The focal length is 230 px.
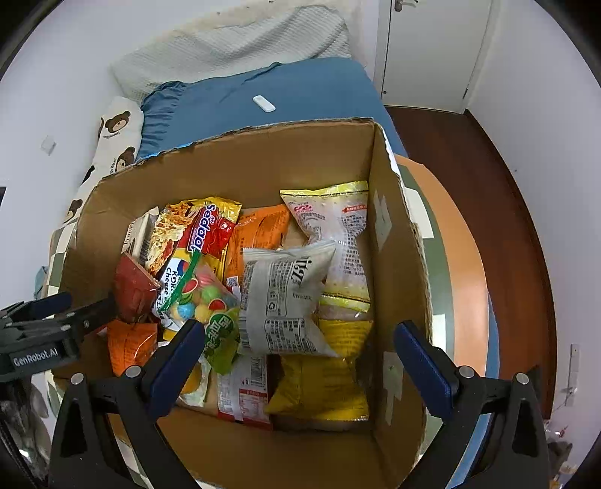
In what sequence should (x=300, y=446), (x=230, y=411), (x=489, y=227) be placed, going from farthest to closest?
(x=489, y=227)
(x=230, y=411)
(x=300, y=446)

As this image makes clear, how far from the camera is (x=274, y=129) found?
0.168m

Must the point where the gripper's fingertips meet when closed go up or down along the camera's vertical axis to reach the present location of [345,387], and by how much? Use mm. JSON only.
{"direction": "down", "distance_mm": 61}

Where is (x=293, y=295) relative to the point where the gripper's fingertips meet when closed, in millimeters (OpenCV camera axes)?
(-5, -11, 16)

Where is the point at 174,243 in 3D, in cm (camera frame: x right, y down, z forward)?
(-13.1, -1.1, 22.0)

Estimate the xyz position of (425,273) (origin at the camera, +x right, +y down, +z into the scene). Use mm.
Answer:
(65, 10, 106)

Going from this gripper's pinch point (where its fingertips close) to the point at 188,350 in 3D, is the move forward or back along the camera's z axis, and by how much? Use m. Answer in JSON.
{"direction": "back", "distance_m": 0.041}

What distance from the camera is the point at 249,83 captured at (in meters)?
0.949

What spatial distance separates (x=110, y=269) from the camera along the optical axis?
0.235 m

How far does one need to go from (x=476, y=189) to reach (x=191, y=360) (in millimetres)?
1653

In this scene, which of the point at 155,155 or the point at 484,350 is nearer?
the point at 484,350

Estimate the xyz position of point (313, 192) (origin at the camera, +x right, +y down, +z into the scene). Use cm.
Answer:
(1.4, -6.1, 22.6)

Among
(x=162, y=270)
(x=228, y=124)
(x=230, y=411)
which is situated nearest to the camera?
(x=230, y=411)

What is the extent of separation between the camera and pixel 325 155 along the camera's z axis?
19.0 cm

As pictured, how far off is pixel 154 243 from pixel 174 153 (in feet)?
0.338

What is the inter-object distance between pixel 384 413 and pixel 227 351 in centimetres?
13.7

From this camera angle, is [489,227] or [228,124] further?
[489,227]

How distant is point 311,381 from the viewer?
0.148m

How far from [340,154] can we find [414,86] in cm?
176.3

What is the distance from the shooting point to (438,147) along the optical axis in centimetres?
125.9

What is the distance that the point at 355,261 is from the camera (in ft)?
0.602

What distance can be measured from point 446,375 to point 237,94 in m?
1.255

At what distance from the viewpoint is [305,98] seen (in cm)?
85.4

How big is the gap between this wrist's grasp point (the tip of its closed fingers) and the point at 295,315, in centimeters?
1.2

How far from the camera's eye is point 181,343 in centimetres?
8.5

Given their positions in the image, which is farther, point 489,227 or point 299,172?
point 489,227
